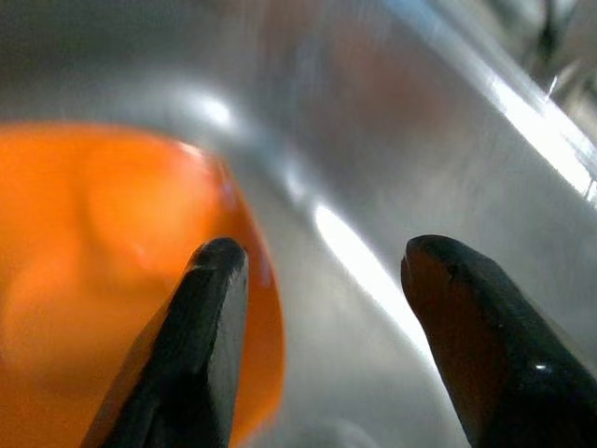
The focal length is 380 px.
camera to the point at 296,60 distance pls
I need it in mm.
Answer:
Maybe 276 mm.
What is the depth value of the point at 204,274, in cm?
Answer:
Approximately 7.7 cm.
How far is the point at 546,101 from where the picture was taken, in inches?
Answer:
Its depth is about 8.5 in.
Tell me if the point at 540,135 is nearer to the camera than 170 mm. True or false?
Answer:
False
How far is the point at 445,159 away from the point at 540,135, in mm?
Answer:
55 mm or so.
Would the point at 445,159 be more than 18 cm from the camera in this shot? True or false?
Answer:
True
